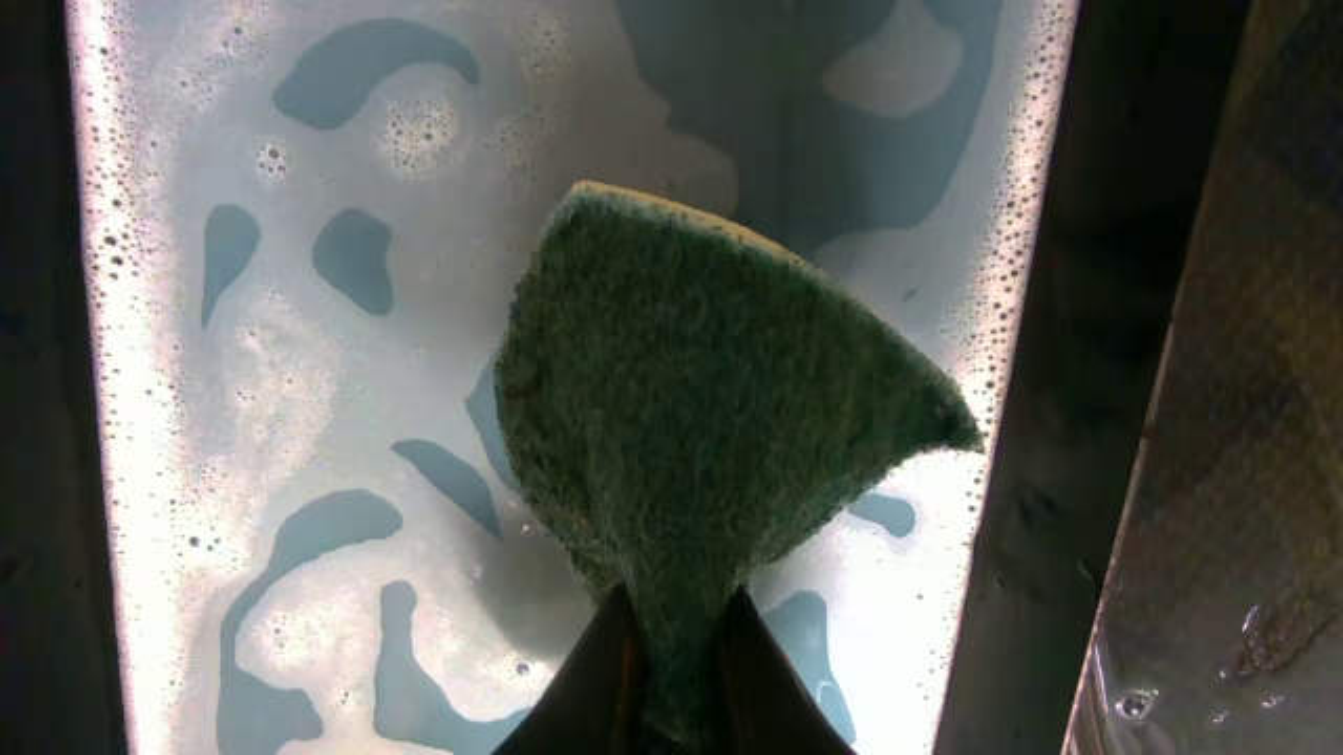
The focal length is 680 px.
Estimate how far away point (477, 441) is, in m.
0.13
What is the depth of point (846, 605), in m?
0.14
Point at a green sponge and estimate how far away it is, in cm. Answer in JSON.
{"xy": [720, 399], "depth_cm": 8.2}
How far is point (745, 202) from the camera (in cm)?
12.4
